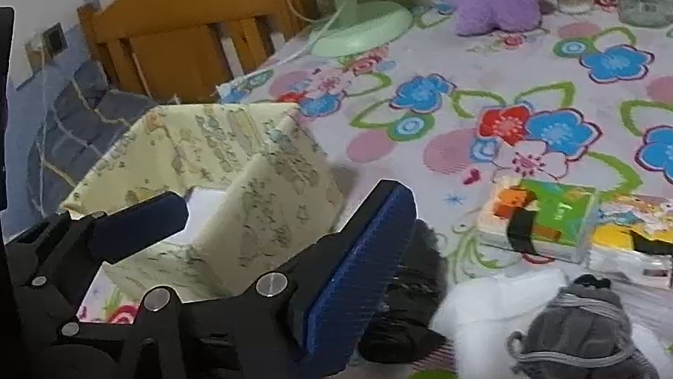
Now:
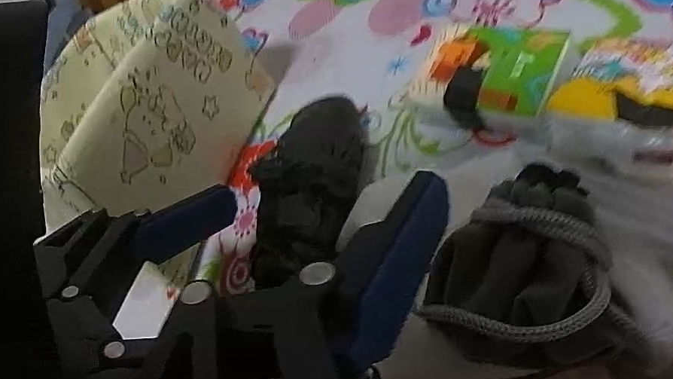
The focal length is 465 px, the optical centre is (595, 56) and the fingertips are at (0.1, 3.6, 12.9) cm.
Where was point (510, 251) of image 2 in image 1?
[576, 321]
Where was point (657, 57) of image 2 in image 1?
[655, 209]
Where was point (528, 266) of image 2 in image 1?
[587, 329]
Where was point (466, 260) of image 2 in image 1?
[551, 326]
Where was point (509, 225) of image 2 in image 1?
[574, 308]
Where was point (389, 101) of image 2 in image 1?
[452, 226]
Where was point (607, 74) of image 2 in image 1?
[626, 221]
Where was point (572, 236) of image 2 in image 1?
[610, 314]
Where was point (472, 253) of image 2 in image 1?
[554, 323]
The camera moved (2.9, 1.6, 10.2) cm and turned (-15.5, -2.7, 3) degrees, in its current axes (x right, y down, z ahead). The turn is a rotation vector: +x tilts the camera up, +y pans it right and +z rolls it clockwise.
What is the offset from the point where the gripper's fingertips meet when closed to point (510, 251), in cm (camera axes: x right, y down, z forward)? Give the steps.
In image 1: (576, 321)
Lens distortion: large, but it mostly cancels out here
With the camera's turn undone = (576, 321) rotated by (15.5, 2.7, -3) degrees = (608, 173)
Shift in x = 608 - 510 = 98 px
Pixels from centre = 608 - 595 = 13 px
Depth = (focal length * move right - pixels from centre * move ahead) / shift = (465 * 2.9 - 13 * 10.2) / 98 = (1348.5 - 132.6) / 98 = 1215.9 / 98 = 12.4 cm
Right of the camera ~ -2.4 cm
Down from the camera ~ 5.6 cm
From the fingertips = (right, down, depth) - fingertips = (-2.4, 5.6, 12.4) - (0.1, 3.6, 12.9) = (-2.5, 2.0, -0.5) cm
Between the fingers? maybe
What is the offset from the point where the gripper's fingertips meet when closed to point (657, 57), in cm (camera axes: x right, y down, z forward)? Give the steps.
In image 1: (655, 209)
Lens distortion: too large to triangulate
Depth ~ 19.6 cm
Right of the camera = (x - centre x) * depth / focal length = (657 - 595) * 19.6 / 465 = 2.6 cm
Down from the camera = (y - centre y) * depth / focal length = (57 - 56) * 19.6 / 465 = 0.0 cm
From the fingertips = (right, down, depth) - fingertips = (2.6, 0.0, 19.6) - (0.1, 3.6, 12.9) = (2.5, -3.6, 6.7) cm
Between the fingers? no
